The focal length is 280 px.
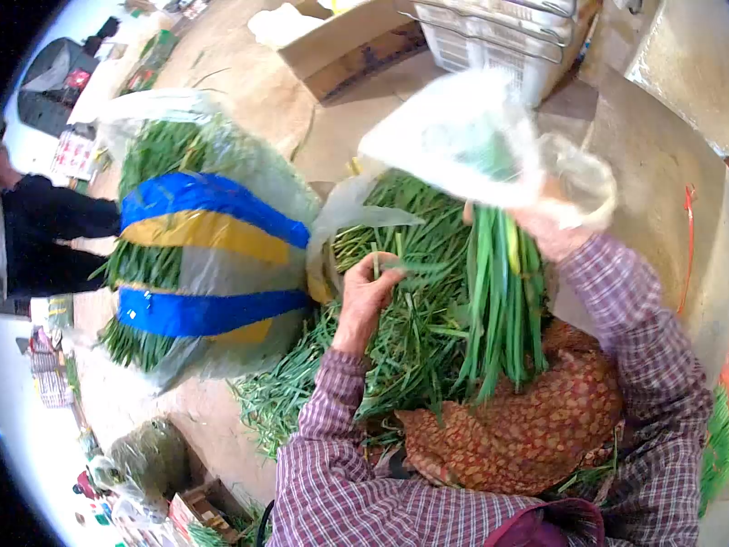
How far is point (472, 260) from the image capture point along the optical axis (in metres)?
0.229

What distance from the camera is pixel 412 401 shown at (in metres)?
0.507

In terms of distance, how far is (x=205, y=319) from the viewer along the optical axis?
1.212 ft

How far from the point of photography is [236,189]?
0.384 metres

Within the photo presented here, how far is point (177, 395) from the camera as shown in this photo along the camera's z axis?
3.334ft

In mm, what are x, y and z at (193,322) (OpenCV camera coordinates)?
(-254, 69, 353)

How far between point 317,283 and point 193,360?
13.93 inches

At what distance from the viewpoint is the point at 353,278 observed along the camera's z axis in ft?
1.279

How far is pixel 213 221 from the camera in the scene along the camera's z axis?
351 millimetres

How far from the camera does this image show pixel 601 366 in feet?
0.704

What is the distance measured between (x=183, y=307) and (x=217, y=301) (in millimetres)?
57

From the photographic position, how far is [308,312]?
666 millimetres

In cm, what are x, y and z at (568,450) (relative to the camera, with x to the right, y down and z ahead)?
(21.8, 20.1, 20.2)

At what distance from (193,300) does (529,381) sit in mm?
463

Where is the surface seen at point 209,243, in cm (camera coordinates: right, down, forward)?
(-22.1, -4.2, 35.1)

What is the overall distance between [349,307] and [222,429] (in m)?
0.968
